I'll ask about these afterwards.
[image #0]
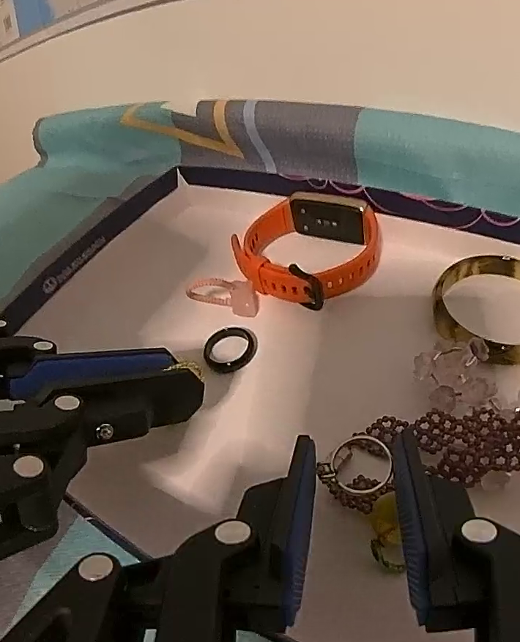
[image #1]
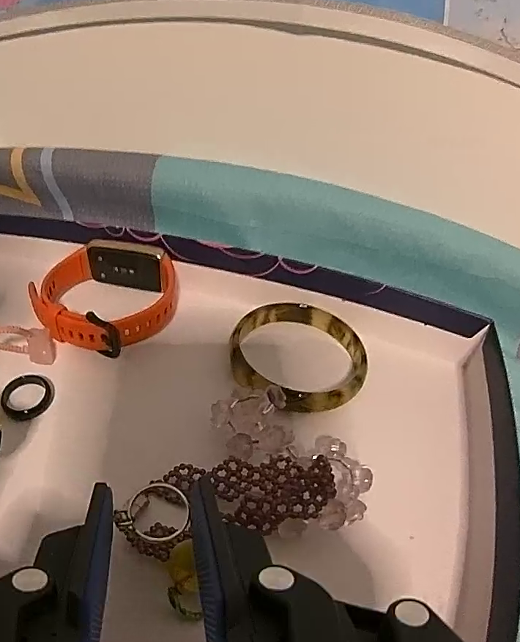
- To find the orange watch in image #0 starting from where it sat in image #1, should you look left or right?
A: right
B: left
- A
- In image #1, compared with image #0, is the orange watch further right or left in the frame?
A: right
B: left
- B
